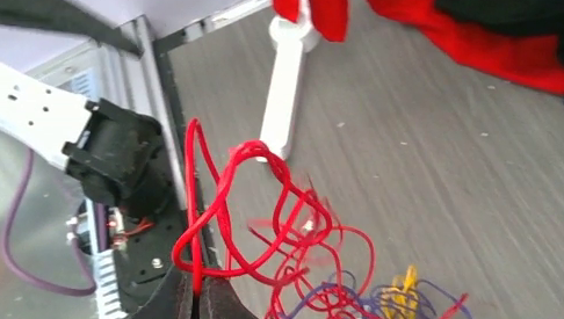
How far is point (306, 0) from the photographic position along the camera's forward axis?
487 millimetres

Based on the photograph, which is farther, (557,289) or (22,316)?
(22,316)

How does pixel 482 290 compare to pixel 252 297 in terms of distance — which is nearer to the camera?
pixel 482 290

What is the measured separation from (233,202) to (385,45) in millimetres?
248

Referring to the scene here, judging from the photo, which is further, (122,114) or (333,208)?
(333,208)

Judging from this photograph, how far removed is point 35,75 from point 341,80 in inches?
18.41

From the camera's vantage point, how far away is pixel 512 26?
527mm

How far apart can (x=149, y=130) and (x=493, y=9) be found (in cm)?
31.9

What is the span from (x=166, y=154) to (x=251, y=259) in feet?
0.574

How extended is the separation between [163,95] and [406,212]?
1.129 feet

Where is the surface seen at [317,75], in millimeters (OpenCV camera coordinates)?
(38, -96, 609)

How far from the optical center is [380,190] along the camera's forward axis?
0.515m

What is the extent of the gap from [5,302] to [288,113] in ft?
1.312

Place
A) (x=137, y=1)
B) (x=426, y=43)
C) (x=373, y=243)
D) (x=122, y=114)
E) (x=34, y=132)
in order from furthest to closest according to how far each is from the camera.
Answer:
(x=137, y=1)
(x=426, y=43)
(x=373, y=243)
(x=122, y=114)
(x=34, y=132)

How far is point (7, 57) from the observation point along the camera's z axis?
722 mm

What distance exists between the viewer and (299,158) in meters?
0.557

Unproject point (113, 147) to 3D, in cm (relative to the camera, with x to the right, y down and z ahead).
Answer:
(-15.5, -1.1, 44.7)

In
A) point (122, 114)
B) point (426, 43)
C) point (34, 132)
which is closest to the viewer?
point (34, 132)

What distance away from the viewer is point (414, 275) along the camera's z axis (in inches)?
18.27

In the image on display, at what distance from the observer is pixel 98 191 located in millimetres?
456

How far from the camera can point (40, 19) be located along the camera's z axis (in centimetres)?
17.1

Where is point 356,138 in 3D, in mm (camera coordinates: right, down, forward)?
(77, -21, 553)

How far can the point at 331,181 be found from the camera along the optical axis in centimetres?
53.3
